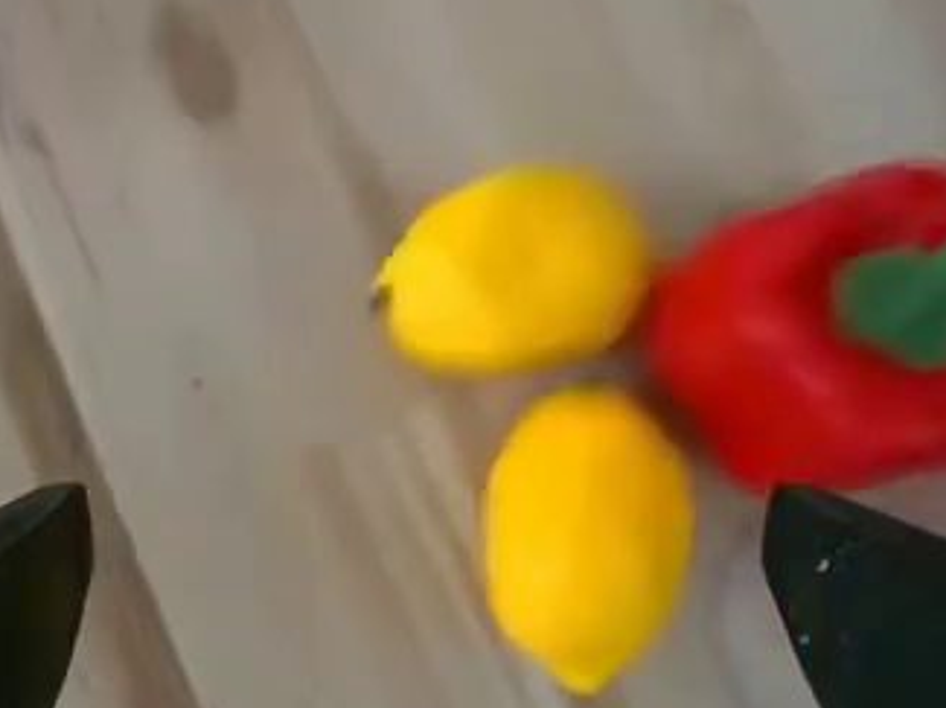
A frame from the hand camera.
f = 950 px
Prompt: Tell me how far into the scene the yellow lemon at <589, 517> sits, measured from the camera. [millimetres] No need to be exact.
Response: 211 mm.

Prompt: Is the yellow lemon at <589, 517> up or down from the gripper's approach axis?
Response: Down.

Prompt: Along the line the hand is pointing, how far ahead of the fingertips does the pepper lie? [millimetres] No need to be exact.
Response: 85 mm.

